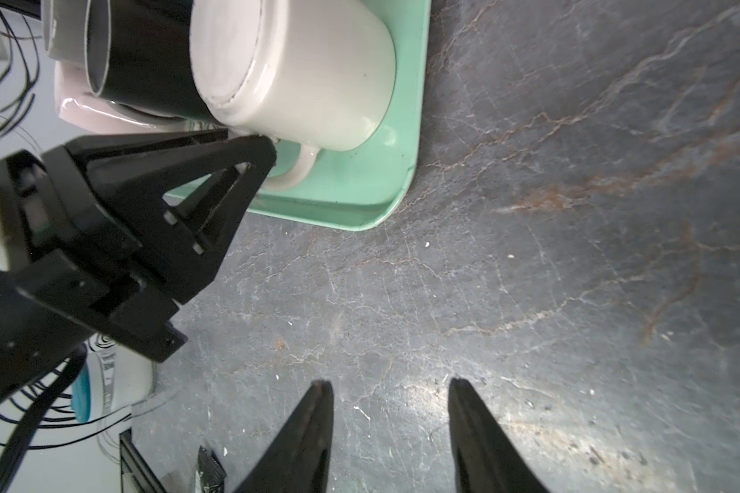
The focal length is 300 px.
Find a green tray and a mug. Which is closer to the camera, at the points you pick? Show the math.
Green tray: pixel (356, 183), depth ≈ 20.1 cm
Mug: pixel (294, 64), depth ≈ 13.2 cm
Comparison: 13.2 < 20.1
Answer: mug
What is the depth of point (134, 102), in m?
0.23
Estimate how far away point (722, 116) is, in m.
0.10
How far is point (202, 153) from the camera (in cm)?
14.3
